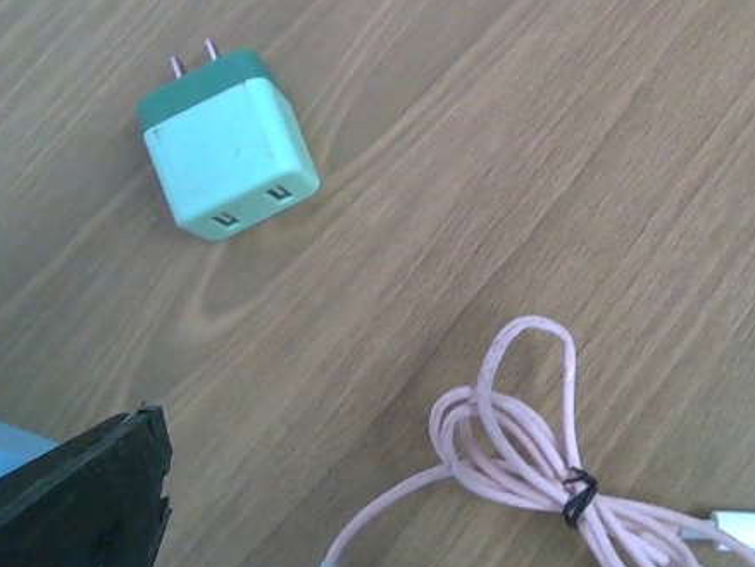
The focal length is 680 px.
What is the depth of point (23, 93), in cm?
24.2
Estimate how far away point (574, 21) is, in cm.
22.1
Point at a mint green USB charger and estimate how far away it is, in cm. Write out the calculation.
Location: (228, 143)
Opposite edges: (195, 71), (258, 223)
Size in pixels = sqrt((258 - 195)**2 + (223 - 71)**2) = 165 px
Actual size ~ 4.9 cm
Distance from the camera = focal length * actual size / size in pixels = 680 * 4.9 / 165 = 20.2 cm
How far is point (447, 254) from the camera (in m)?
0.204
